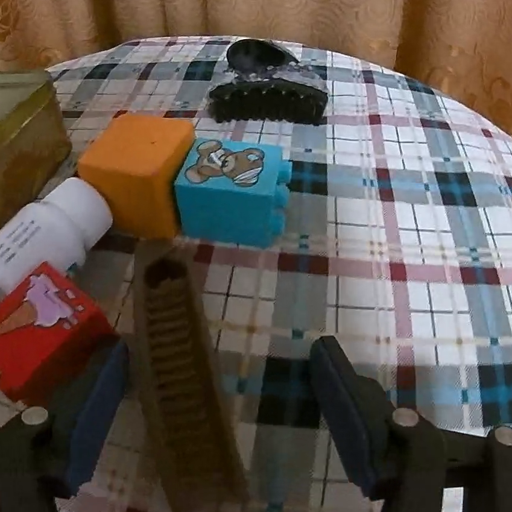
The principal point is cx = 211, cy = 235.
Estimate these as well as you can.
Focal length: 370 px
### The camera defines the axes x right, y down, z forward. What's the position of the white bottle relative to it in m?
(-0.063, -0.006, 0.127)

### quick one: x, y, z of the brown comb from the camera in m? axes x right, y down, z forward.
(-0.011, 0.037, 0.114)

